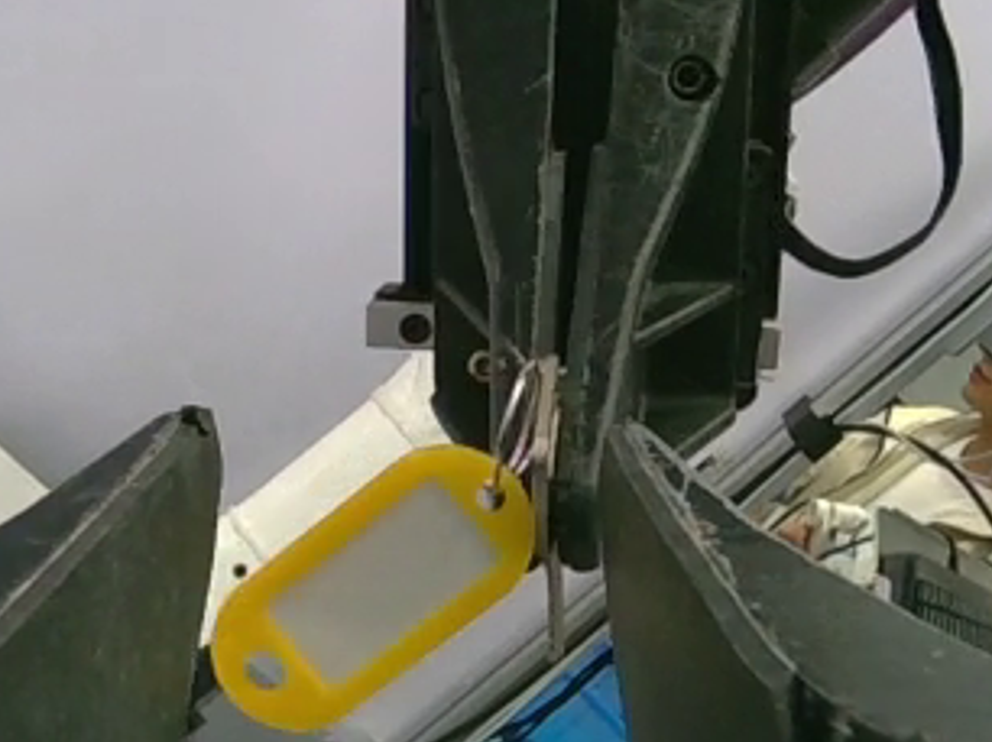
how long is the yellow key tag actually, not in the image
0.047 m
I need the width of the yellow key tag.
0.022 m
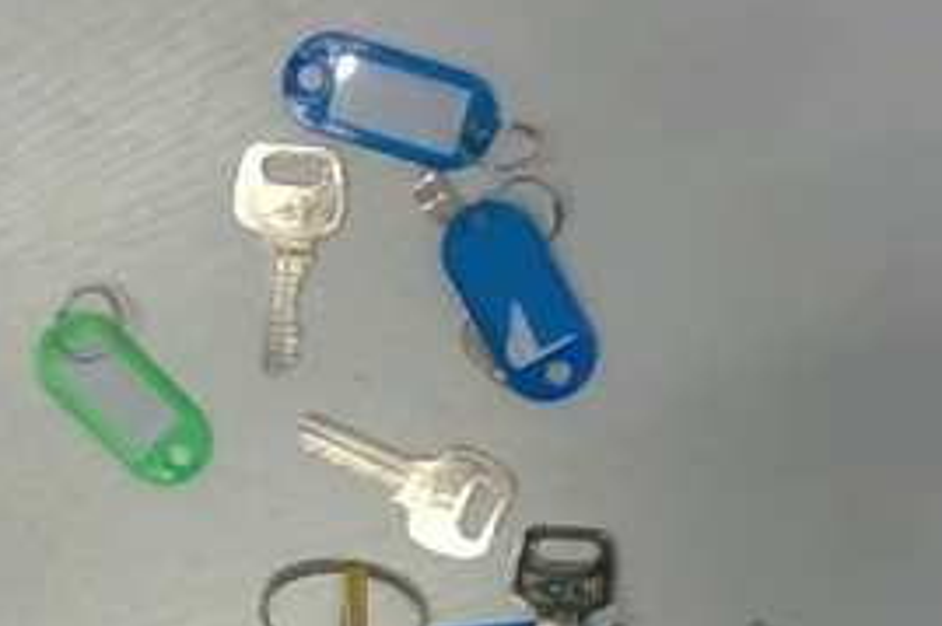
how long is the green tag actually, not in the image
0.049 m
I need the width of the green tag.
0.022 m
